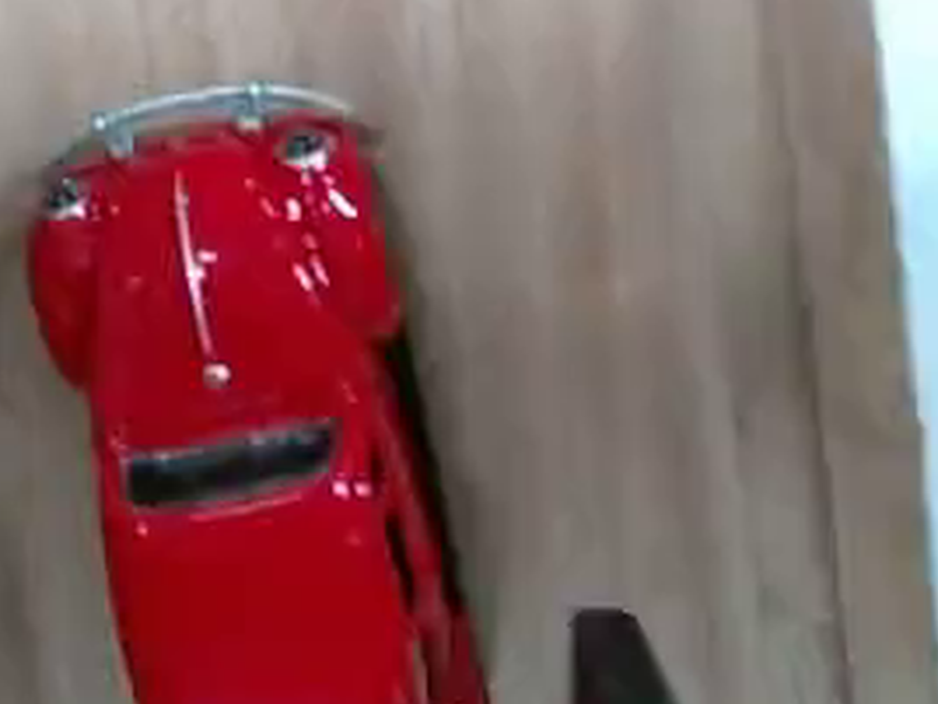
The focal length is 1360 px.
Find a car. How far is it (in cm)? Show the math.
Location: (208, 253)
Opposite edges: (103, 543), (437, 466)
Size in pixels = √((437 - 103)² + (543 - 466)²) = 343 px
Real size ≈ 4.6 cm
Depth = focal length · real size / size in pixels = 1360 · 4.6 / 343 = 18.2 cm
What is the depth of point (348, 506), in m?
0.172
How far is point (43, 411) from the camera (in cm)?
19.9
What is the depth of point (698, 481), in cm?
19.2
